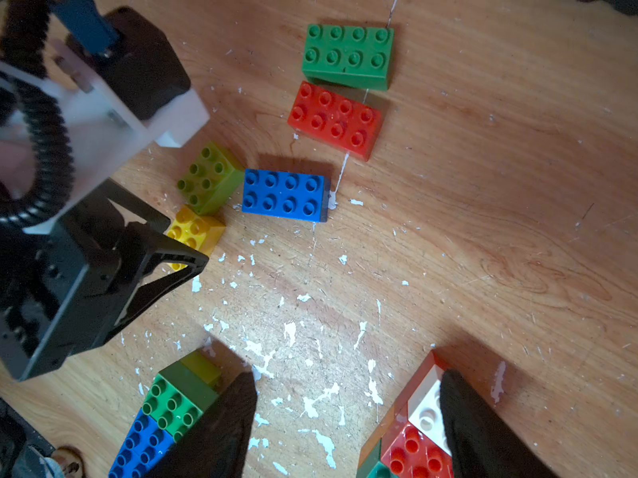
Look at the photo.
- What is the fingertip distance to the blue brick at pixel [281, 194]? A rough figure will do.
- Distance from the claw tips to the blue brick at pixel [281, 194] is estimated at 145 millimeters.
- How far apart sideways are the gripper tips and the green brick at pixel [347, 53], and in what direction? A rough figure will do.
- To line the gripper up with the green brick at pixel [347, 53], it needs to move 4 millimeters left.
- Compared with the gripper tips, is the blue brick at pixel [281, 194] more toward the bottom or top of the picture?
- The blue brick at pixel [281, 194] is nearer the top of the picture than the gripper tips.
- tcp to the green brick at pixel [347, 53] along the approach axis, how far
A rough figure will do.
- The gripper's remaining advance to be level with the green brick at pixel [347, 53] is 162 millimeters.
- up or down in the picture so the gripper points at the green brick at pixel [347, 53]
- Judging by the wrist camera, the tool tip reaches alignment with the green brick at pixel [347, 53] by moving up.
